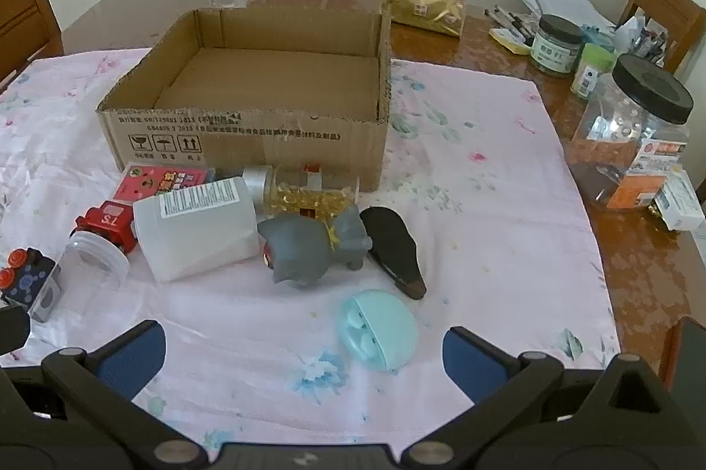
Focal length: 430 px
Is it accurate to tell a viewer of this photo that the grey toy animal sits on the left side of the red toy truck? no
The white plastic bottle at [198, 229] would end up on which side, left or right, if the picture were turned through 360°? left
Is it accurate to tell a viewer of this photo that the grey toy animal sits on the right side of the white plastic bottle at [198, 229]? yes
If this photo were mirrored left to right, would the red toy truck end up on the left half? no
